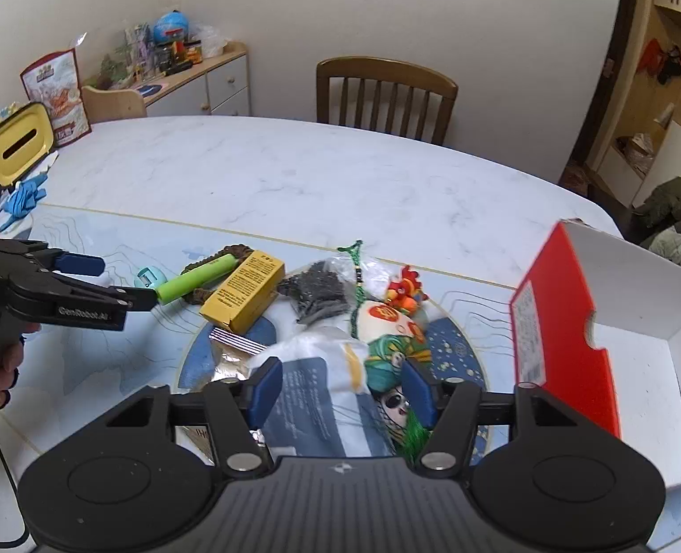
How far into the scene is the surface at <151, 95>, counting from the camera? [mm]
It's 618 mm away.

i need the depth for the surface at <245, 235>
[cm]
Looks like 34 cm.

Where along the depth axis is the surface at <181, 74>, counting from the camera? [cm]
That's 75 cm.

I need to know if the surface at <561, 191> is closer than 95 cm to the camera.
Yes.

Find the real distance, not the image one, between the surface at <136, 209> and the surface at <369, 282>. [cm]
About 32 cm apart.

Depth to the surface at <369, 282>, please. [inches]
The camera is 11 in from the surface at <369, 282>.

